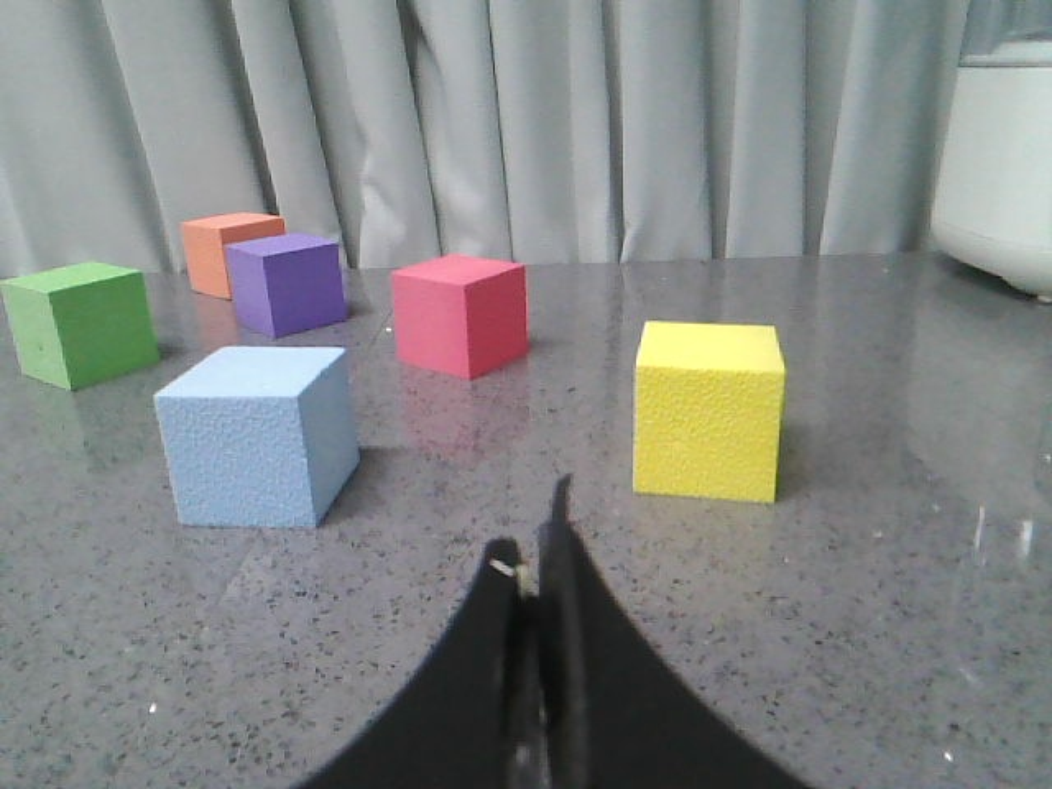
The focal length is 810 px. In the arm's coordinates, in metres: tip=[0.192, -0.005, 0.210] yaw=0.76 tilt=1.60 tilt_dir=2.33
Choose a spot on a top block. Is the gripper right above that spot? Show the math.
Top block: pixel (457, 303)
Spot straight below the gripper: below the image
Error right in the image ≈ -0.049 m
Error up in the image ≈ 0.365 m
Image right, in the arm's axes = (cos(yaw), sin(yaw)) = (cos(0.76), sin(0.76)) = (0.725, 0.689)
Image up, in the arm's axes = (-sin(yaw), cos(yaw)) = (-0.689, 0.725)
Move = error right * image right + error up * image up = -0.049 * (0.725, 0.689) + 0.365 * (-0.689, 0.725) = (-0.287, 0.231) m
New position = tip + move = (0.192, -0.005) + (-0.287, 0.231) = (-0.095, 0.226) m
Distance to move = sqrt((-0.287)^2 + 0.231^2) = 0.368 m
Lined up (within 0.02 m)? 0.368 >= 0.02, so no
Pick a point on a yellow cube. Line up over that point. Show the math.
Yellow cube: pixel (710, 378)
Spot straight below the gripper: below the image
Error right in the image ≈ 0.068 m
Error up in the image ≈ 0.213 m
Image right, in the arm's axes = (cos(yaw), sin(yaw)) = (cos(0.76), sin(0.76)) = (0.725, 0.689)
Image up, in the arm's axes = (-sin(yaw), cos(yaw)) = (-0.689, 0.725)
Move = error right * image right + error up * image up = 0.068 * (0.725, 0.689) + 0.213 * (-0.689, 0.725) = (-0.097, 0.201) m
New position = tip + move = (0.192, -0.005) + (-0.097, 0.201) = (0.095, 0.196) m
Distance to move = sqrt((-0.097)^2 + 0.201^2) = 0.223 m
Already lined up (within 0.02 m)? 0.223 >= 0.02, so no
